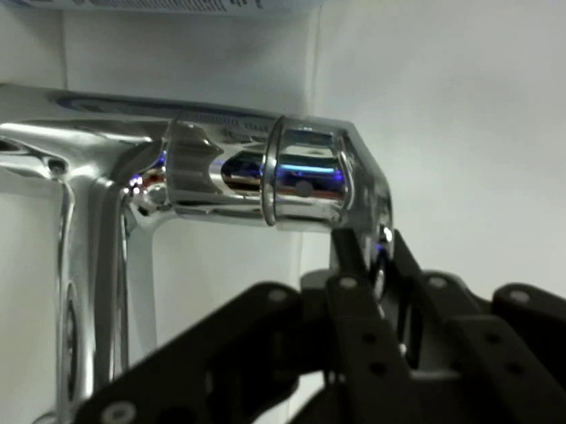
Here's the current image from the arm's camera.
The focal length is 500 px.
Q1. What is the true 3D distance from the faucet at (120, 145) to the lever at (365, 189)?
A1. About 12.0 cm

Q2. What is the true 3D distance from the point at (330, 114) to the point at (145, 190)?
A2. About 12.5 cm

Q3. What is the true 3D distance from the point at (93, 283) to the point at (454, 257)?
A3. About 21.3 cm

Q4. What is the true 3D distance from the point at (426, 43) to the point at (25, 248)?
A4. About 26.3 cm

